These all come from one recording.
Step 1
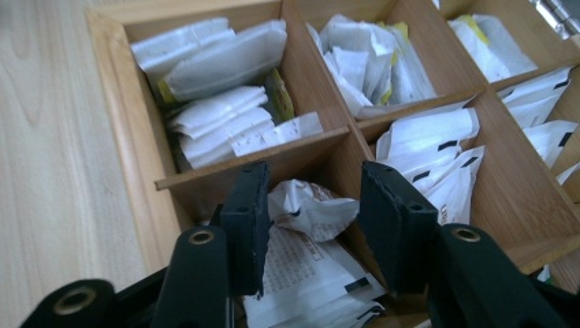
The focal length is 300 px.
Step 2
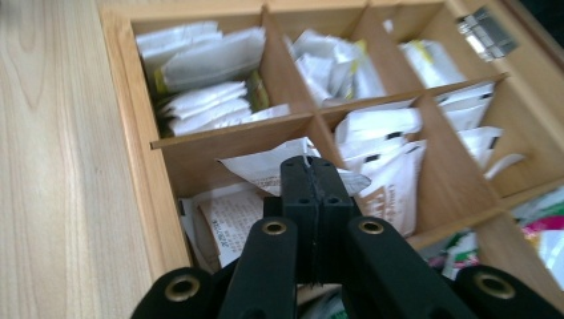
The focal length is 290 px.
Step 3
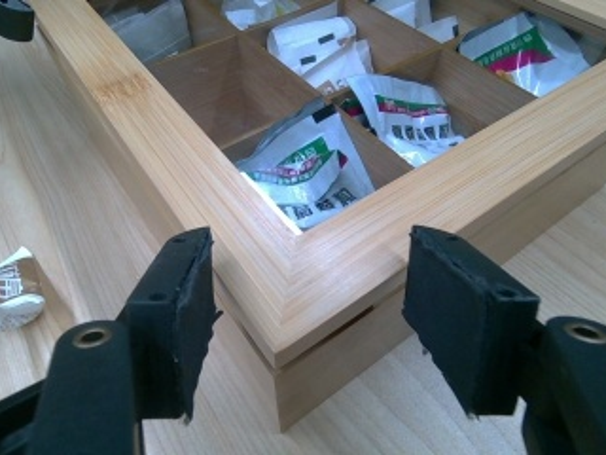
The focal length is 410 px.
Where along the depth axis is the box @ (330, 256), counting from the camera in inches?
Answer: 4.4 inches
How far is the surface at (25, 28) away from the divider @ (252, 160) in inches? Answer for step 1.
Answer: 8.0 inches
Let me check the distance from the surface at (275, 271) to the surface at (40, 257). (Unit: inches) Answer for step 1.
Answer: 4.8 inches
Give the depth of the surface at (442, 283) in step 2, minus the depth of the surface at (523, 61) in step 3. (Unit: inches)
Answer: -6.4 inches
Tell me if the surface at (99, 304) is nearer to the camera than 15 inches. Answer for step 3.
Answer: yes
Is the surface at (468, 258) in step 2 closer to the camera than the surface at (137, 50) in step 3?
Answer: yes
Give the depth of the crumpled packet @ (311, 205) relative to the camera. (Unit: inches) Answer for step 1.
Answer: 4.6 inches
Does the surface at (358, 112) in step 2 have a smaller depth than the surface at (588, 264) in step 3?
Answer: yes
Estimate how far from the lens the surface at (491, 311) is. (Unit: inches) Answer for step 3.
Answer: 2.7 inches
